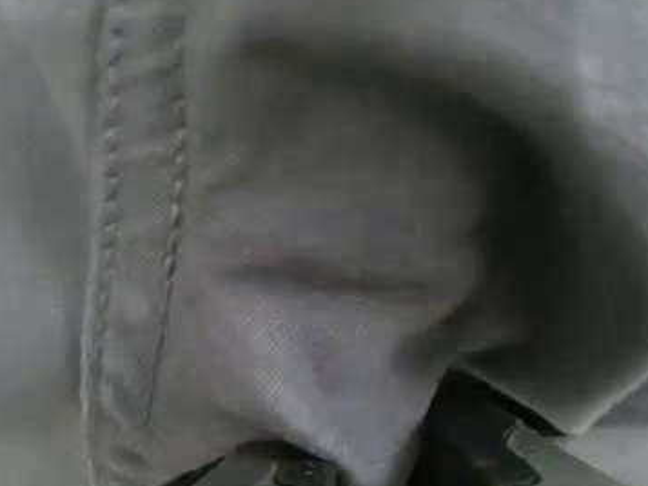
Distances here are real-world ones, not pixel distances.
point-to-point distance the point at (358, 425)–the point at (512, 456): 20 millimetres.
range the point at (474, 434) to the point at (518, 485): 12 millimetres.
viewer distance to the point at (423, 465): 79 millimetres.
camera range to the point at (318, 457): 66 millimetres.
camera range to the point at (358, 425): 77 millimetres.
